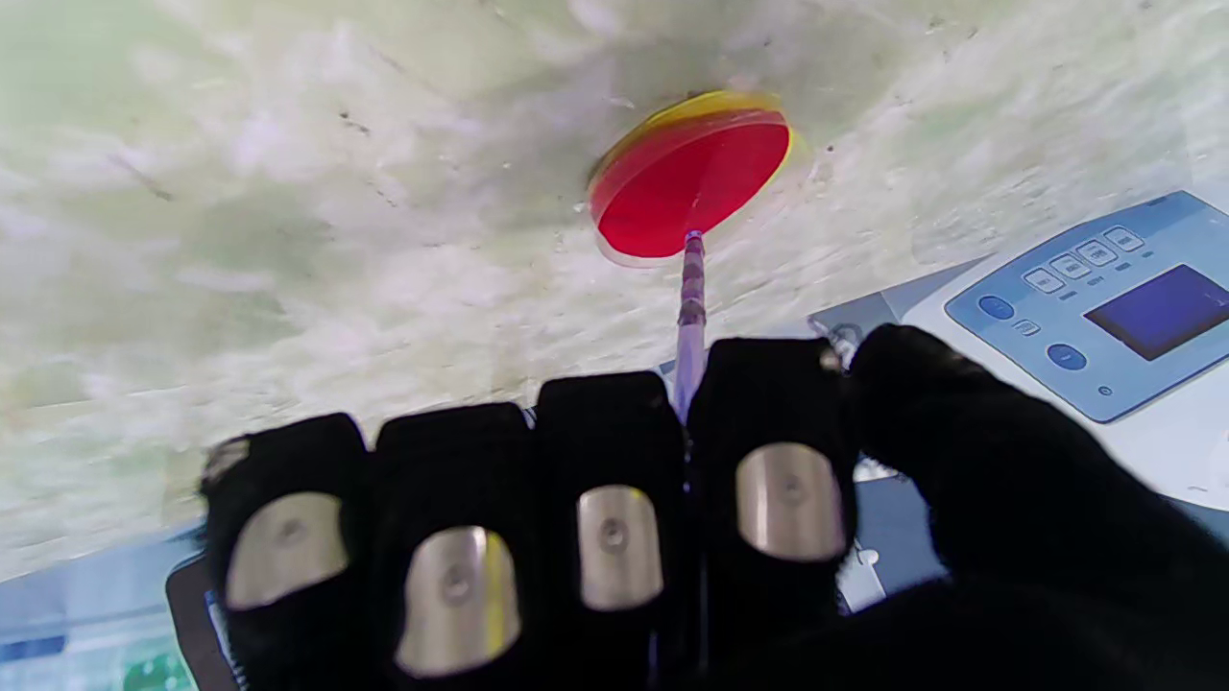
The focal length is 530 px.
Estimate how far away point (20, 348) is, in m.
0.17
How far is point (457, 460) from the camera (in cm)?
6.9
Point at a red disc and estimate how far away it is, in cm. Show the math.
Position in the image: (693, 171)
Endpoints: (604, 236), (776, 112)
Size in pixels = √((776 − 604)² + (236 − 112)²) = 212 px
Real size ≈ 7.7 cm
Distance from the camera = focal length × real size ÷ size in pixels = 530 × 7.7 ÷ 212 = 19.2 cm
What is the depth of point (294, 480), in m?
0.07
